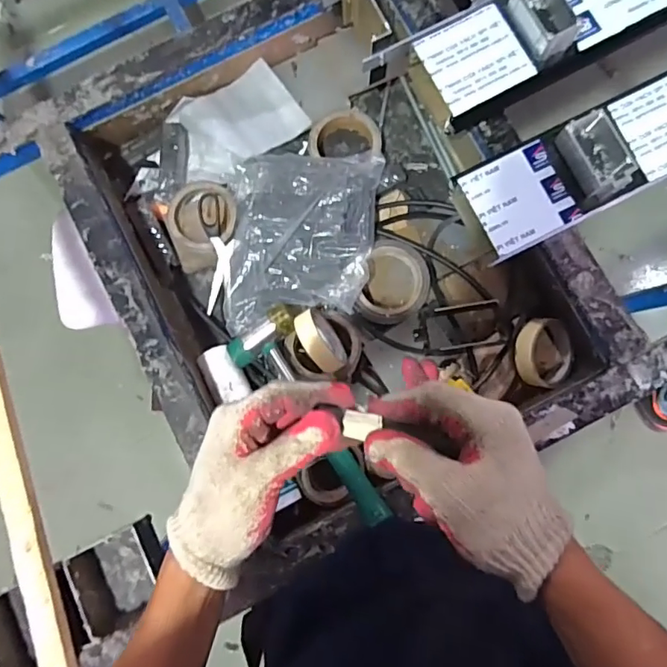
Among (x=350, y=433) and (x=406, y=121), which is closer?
(x=350, y=433)

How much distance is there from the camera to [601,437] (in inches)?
53.79

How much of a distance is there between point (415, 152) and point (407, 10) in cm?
18.0

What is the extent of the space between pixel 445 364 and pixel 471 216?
0.633 feet

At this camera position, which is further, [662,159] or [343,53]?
[343,53]

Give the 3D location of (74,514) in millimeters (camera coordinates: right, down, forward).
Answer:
(-639, 444, 1321)

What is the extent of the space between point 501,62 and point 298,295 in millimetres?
363

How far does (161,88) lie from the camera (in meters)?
0.670

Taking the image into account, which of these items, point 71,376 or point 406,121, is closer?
point 406,121

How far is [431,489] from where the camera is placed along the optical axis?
0.320 meters

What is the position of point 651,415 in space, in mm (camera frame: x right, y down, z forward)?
(815, 207, 1336)

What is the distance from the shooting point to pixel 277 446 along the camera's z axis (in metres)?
0.354

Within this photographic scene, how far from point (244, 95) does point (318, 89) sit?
0.345 ft

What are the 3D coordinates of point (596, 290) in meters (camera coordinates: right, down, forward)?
(0.307, -0.051, 0.603)

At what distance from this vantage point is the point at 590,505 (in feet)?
4.501

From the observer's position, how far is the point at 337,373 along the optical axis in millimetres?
667

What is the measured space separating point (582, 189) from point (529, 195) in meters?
0.057

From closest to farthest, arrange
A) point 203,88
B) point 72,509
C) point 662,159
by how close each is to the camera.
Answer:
1. point 662,159
2. point 203,88
3. point 72,509

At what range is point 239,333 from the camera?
674mm

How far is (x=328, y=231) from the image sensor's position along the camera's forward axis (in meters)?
0.664

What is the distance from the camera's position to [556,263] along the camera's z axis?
1.996 feet

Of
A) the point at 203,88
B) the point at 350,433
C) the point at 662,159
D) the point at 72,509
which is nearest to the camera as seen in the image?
the point at 350,433

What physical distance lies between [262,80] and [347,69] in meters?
0.121
